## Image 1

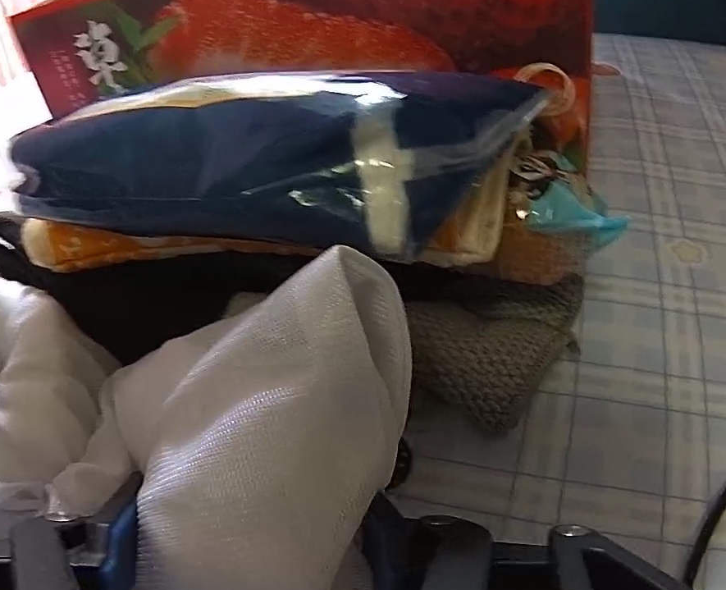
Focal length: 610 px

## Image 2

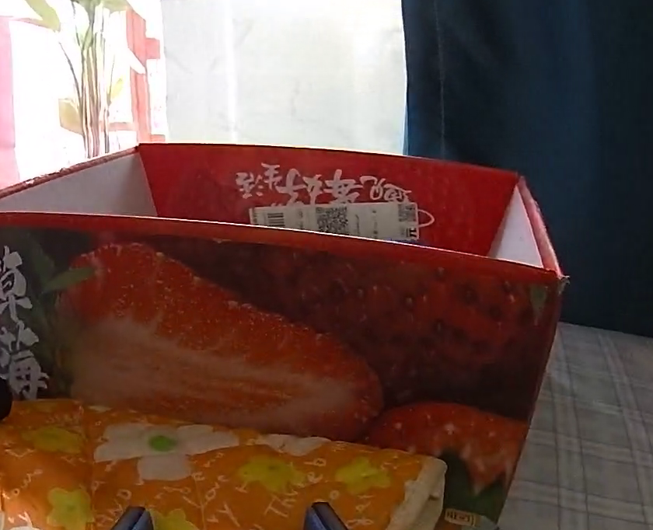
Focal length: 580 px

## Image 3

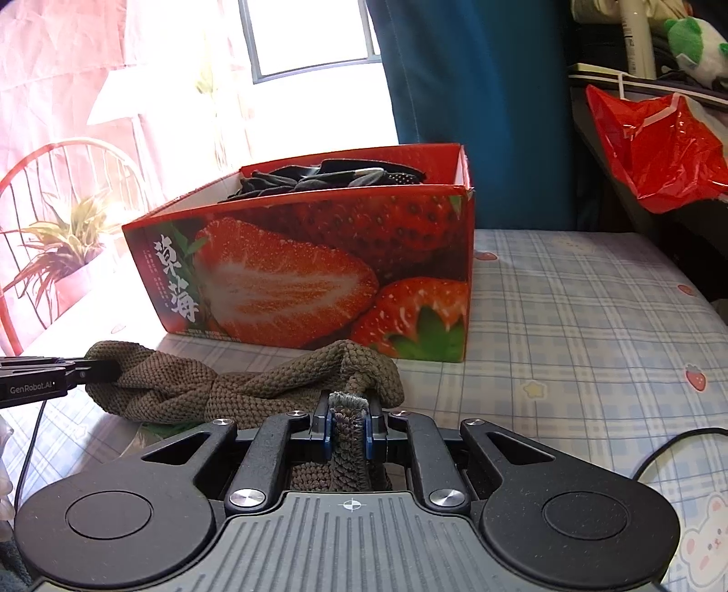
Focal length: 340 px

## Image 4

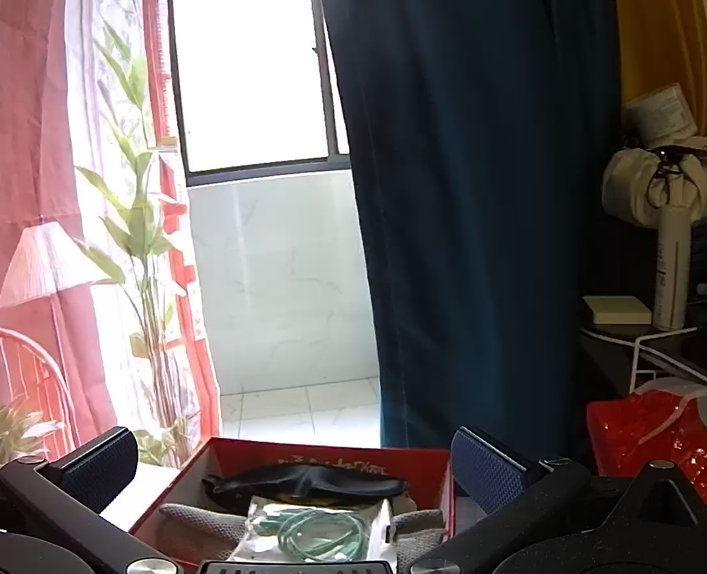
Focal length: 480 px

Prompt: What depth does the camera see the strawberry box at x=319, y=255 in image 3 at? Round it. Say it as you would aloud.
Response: twenty-two centimetres

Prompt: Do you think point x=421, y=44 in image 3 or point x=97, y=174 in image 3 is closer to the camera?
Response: point x=421, y=44 in image 3

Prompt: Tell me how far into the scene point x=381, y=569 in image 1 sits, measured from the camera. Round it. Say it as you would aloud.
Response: nine centimetres

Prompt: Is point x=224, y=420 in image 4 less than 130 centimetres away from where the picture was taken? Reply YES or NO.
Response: NO

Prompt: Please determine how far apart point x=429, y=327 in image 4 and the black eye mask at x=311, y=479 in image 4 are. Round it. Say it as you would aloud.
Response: twenty-four centimetres

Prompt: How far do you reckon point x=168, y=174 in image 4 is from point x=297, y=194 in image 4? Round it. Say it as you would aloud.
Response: one hundred eleven centimetres

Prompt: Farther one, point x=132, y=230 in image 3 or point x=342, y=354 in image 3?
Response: point x=132, y=230 in image 3

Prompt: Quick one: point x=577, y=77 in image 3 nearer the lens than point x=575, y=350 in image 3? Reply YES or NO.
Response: NO

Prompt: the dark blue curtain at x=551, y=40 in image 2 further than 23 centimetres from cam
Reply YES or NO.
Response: YES

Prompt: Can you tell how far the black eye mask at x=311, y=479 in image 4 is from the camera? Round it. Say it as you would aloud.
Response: forty-nine centimetres

